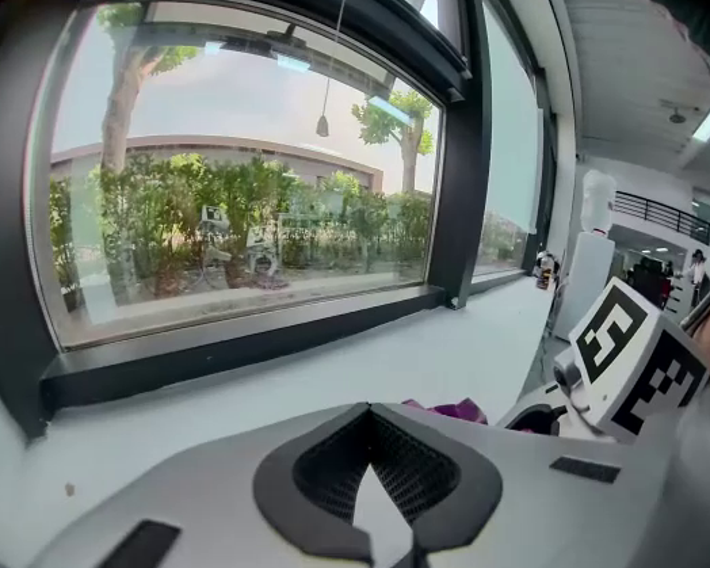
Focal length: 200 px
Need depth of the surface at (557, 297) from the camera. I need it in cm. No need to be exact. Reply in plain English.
Looking through the camera, the surface at (557, 297) is about 120 centimeters away.
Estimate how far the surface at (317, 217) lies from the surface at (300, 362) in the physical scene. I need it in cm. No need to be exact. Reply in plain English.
The distance separating the surface at (300, 362) and the surface at (317, 217) is roughly 27 centimeters.
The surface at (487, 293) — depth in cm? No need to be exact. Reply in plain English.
The range from the camera to the surface at (487, 293) is 79 centimeters.
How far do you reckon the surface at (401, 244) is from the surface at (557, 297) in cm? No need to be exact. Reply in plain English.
The surface at (401, 244) and the surface at (557, 297) are 162 centimeters apart.
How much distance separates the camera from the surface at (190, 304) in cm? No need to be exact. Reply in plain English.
Relative to the camera, the surface at (190, 304) sits at a depth of 29 centimeters.
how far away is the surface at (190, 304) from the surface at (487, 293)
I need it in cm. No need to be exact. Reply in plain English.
The 3D distance between the surface at (487, 293) and the surface at (190, 304) comes to 98 centimeters.
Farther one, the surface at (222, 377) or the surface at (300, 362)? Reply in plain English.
Comparing the surface at (222, 377) with the surface at (300, 362), the object at greater depth is the surface at (300, 362).
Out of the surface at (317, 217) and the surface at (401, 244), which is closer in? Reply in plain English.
Of the surface at (401, 244) and the surface at (317, 217), the one nearer the lens is the surface at (317, 217).
